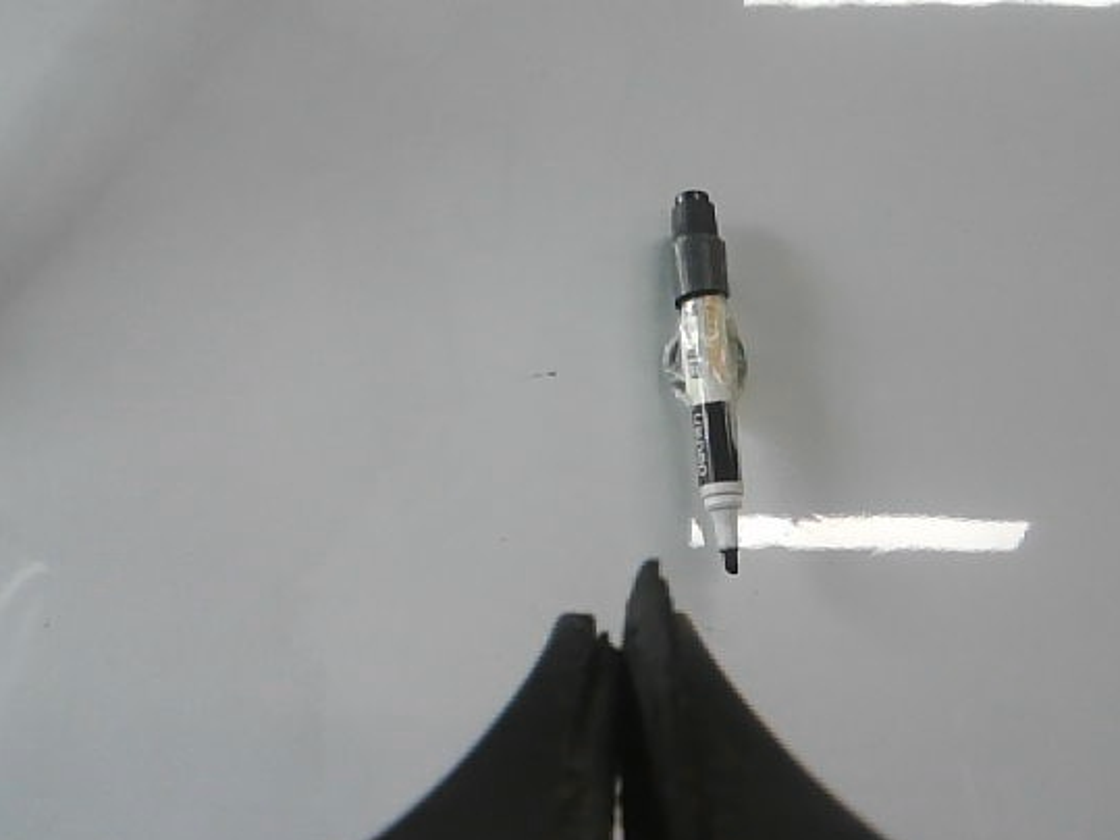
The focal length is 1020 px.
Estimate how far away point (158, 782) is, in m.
0.35
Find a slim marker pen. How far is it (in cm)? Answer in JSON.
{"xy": [705, 375], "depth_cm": 35.0}
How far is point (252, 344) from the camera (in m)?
0.38
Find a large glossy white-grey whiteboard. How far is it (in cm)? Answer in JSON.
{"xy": [273, 416], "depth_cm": 37.2}
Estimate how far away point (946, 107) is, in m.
0.39
